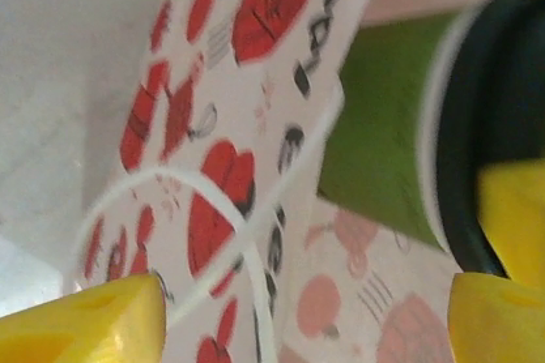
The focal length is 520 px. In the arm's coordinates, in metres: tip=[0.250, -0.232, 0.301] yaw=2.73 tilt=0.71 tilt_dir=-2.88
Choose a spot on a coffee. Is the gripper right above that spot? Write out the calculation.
Coffee: pixel (394, 132)
Going straight down, the gripper lands at: (55, 151)
Offset right in the image ≈ 0.047 m
Offset up in the image ≈ 0.026 m
Image right, in the arm's axes = (cos(yaw), sin(yaw)) = (cos(2.73), sin(2.73)) = (-0.916, 0.400)
Image up, in the arm's axes = (-sin(yaw), cos(yaw)) = (-0.400, -0.916)
Move = offset right * image right + offset up * image up = 0.047 * (-0.916, 0.400) + 0.026 * (-0.400, -0.916) = (-0.053, -0.005) m
New position = tip + move = (0.250, -0.232) + (-0.053, -0.005) = (0.197, -0.237) m
Length of the move = sqrt((-0.053)^2 + (-0.005)^2) = 0.053 m
Lined up (within 0.02 m)? 0.053 >= 0.02, so no
